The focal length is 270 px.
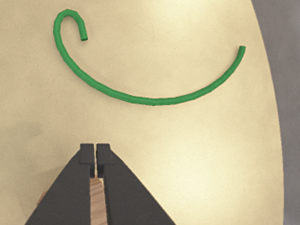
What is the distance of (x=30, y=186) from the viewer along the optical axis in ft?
0.61

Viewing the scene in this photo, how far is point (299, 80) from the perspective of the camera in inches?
22.44

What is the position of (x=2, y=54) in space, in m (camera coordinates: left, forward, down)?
(0.117, 0.189, -0.046)

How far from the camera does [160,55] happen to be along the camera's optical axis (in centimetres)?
22.7

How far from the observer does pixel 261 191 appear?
0.24 meters

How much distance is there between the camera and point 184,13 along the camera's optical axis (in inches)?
9.41

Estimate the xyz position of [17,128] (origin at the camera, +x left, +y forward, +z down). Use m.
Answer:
(0.100, 0.187, 0.014)

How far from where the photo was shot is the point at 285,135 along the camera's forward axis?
0.64 m

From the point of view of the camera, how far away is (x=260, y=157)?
24.6cm

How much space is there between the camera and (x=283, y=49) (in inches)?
23.84

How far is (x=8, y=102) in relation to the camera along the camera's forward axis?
0.614 ft

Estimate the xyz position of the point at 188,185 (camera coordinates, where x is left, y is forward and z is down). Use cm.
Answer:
(-3.4, 22.2, 6.0)
